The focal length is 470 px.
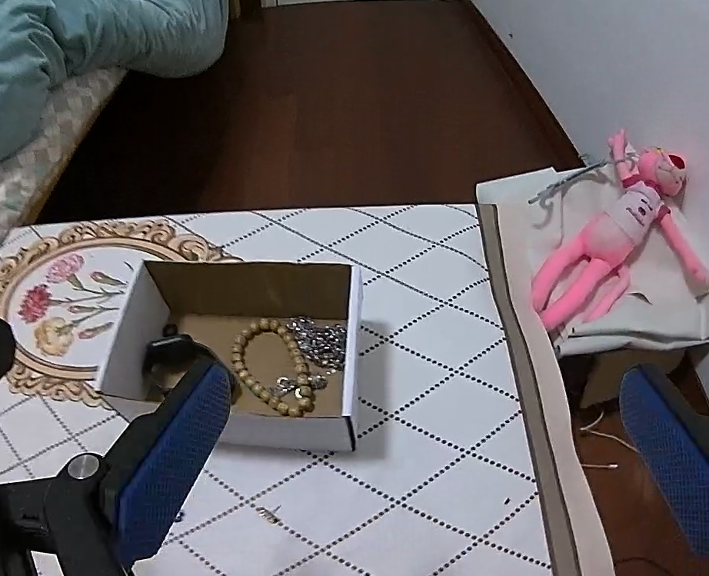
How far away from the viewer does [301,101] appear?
4.574ft

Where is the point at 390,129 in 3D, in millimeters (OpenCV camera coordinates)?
(95, -441, 1286)

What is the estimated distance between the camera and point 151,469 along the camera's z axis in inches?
3.11

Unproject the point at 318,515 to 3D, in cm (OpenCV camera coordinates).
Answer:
(-2.9, 15.8, 30.5)

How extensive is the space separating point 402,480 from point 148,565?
0.654 feet

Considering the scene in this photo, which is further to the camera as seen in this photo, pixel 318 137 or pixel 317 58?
pixel 317 58

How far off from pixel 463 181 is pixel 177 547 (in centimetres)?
104.6

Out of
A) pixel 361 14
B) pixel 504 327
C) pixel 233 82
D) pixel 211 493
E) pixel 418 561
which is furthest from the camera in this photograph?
pixel 361 14

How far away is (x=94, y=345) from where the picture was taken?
391 mm

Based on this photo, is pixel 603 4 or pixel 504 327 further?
pixel 603 4

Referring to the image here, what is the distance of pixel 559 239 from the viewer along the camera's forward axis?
769 millimetres

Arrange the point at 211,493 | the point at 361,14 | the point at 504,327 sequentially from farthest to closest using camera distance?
the point at 361,14, the point at 504,327, the point at 211,493

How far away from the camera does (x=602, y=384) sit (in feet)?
2.205

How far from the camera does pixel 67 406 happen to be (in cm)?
35.4

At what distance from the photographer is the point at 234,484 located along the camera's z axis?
1.050 ft

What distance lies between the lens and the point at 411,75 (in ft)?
4.835

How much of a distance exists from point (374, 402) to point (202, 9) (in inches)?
46.51

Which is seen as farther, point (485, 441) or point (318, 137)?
point (318, 137)

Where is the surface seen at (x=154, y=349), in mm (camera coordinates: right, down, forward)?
(-157, 51, 350)

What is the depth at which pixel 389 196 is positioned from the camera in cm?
112.0

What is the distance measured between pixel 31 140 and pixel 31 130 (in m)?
0.019

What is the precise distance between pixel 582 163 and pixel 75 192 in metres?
1.372

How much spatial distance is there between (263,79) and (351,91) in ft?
1.063
